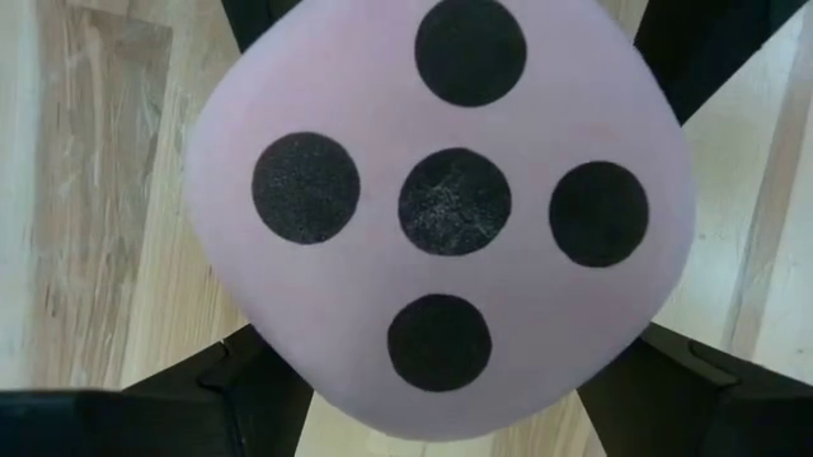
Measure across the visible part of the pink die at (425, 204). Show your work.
Actual size ≈ 7.5 cm
Opposite edges: (259, 329), (633, 49)
Apparent size = sqrt((633 - 259)^2 + (329 - 49)^2) = 467 px
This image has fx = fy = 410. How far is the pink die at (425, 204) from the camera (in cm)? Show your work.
Depth = focal length * actual size / apparent size = 410 * 7.5 / 467 = 6.6 cm
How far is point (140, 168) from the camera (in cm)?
13.8
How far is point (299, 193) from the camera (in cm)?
6.5
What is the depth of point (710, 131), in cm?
15.9
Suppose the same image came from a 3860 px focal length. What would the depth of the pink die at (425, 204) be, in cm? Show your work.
Depth = focal length * actual size / apparent size = 3860 * 7.5 / 467 = 62.0 cm
